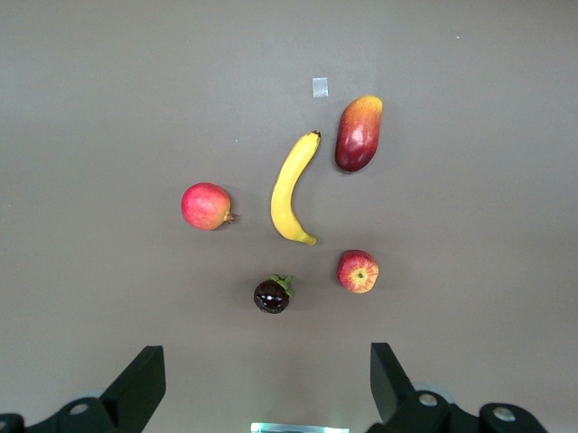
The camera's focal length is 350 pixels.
For a loop over y counting down from height-1 in top-left-origin pixel coordinates, which is reached first, the fruit group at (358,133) or the pinkish-red round fruit at (205,203)? Answer in JSON.
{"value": "the pinkish-red round fruit"}
Turn the picture upside down. Is the pinkish-red round fruit at (205,203) now to the right or left of the fruit group? Answer in JSON.
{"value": "right"}
Which is horizontally closer to the left edge of the image, the fruit group or the pinkish-red round fruit at (205,203)? Answer in JSON.
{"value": "the pinkish-red round fruit"}
